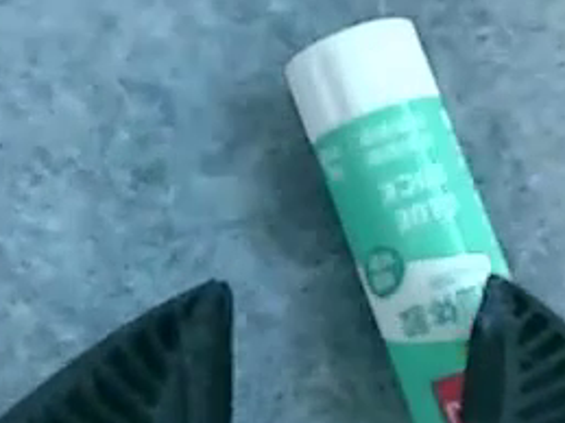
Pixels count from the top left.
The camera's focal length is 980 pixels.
Taking depth into account, what's the distance between pixel <97, 83> and pixel <391, 51>? In cm, please.
5.0
Which is further off, pixel <498, 129> or pixel <391, 51>?
pixel <498, 129>
How far is pixel <59, 310> from me, looking through this camera? In cm, please.
15.7
